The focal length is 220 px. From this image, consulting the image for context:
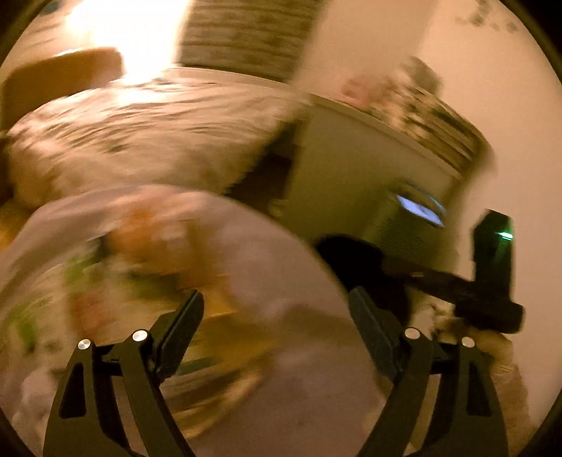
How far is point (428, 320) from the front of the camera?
498 millimetres

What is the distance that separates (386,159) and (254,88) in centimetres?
128.5

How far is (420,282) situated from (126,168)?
0.65m

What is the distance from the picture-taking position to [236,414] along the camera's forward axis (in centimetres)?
14.5

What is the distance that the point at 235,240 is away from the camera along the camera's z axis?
0.30 m

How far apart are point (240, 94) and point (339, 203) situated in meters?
1.18

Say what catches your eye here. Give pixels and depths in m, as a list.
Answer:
- pale translucent trash bag (197, 267): 0.252 m
- crumpled white duvet (141, 134): 0.609 m
- lit screen (418, 207): 0.543 m

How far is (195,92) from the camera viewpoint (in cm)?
138.1

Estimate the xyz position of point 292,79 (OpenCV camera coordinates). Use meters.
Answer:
(0.132, -1.261, 1.430)

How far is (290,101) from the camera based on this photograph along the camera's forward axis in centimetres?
135.6

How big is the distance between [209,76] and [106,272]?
200.7cm

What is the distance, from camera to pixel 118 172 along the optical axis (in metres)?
0.44

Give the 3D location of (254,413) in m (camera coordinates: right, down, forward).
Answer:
(-0.020, 0.165, 0.149)

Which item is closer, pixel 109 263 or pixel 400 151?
pixel 109 263

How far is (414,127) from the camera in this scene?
604mm

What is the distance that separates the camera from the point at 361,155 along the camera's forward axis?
621 millimetres

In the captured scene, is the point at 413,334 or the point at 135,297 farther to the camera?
the point at 135,297

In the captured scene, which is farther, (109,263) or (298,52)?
(298,52)
